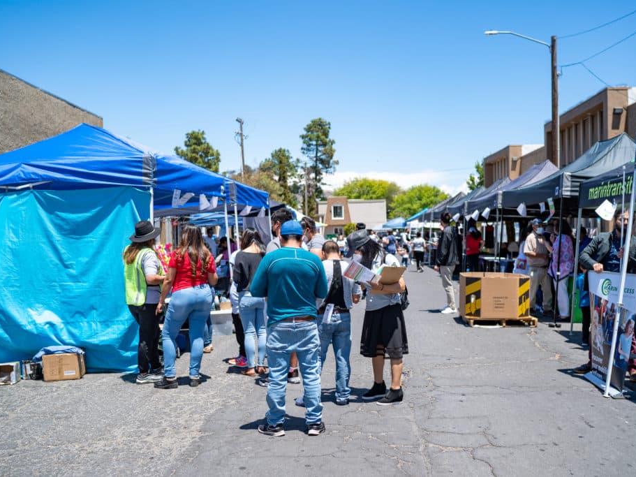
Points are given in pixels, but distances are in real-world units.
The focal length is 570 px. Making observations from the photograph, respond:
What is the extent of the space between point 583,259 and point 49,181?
7.00 meters

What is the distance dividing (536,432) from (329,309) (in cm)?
215

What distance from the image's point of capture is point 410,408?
571cm

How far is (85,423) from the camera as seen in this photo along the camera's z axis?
17.9ft

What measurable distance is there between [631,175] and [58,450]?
24.1 feet

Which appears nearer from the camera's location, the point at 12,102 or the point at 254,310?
the point at 254,310

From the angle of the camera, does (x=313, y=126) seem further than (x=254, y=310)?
Yes

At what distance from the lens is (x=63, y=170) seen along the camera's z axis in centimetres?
735

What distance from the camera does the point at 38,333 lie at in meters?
7.38

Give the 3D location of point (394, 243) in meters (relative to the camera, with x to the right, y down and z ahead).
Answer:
(3.54, 0.23, 26.54)

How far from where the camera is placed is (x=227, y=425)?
17.3 feet

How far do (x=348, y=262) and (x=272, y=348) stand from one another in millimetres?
1312

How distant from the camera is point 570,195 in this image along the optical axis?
32.9 ft

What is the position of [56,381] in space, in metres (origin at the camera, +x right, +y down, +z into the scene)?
(-3.19, 1.75, 7.08)

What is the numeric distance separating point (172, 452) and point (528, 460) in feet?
9.11

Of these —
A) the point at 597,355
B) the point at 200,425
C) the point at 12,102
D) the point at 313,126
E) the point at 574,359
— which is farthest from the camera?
the point at 313,126

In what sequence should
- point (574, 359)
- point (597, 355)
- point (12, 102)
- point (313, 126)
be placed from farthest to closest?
1. point (313, 126)
2. point (12, 102)
3. point (574, 359)
4. point (597, 355)

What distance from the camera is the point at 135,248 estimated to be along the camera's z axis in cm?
690

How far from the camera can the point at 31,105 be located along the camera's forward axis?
641 inches

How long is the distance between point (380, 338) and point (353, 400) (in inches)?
31.0

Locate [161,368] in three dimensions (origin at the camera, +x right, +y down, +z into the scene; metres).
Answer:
(-1.93, 1.60, 7.10)

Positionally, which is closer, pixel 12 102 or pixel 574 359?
pixel 574 359

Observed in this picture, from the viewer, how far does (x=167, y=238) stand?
94.3 feet
